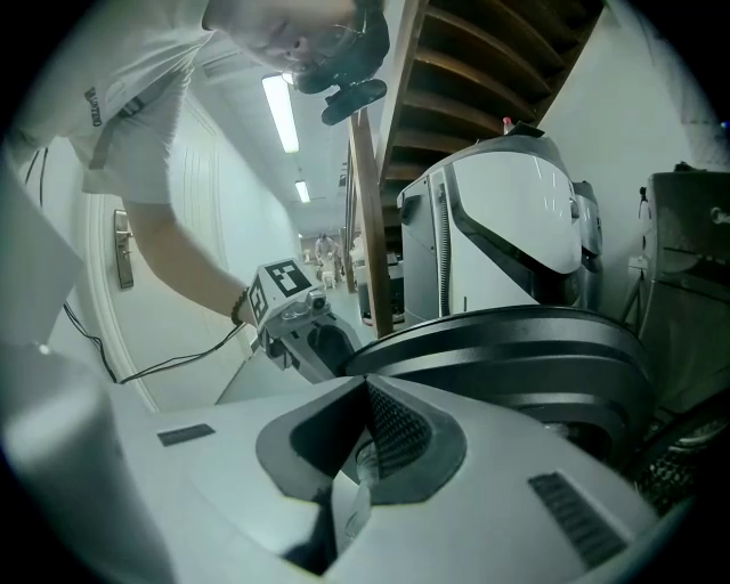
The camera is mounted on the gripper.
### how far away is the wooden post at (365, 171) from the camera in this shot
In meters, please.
1.15m

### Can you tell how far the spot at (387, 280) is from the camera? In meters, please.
1.37m

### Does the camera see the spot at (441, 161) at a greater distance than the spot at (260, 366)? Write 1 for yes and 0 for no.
0

